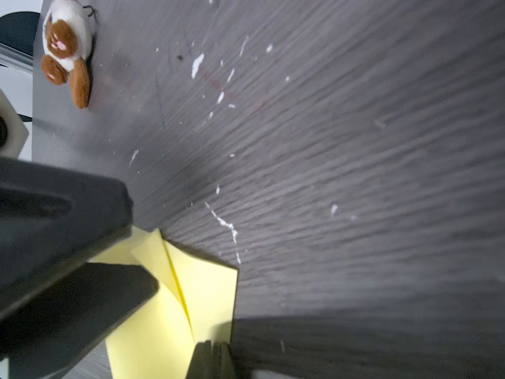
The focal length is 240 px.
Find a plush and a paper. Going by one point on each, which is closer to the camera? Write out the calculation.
Plush: at (66, 24), depth ≈ 22.6 cm
Paper: at (185, 316), depth ≈ 10.8 cm
Compare the depths: 10.8 < 22.6
Answer: paper
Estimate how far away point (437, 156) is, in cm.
5.3
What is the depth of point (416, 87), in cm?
5.6
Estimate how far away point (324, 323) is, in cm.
6.8
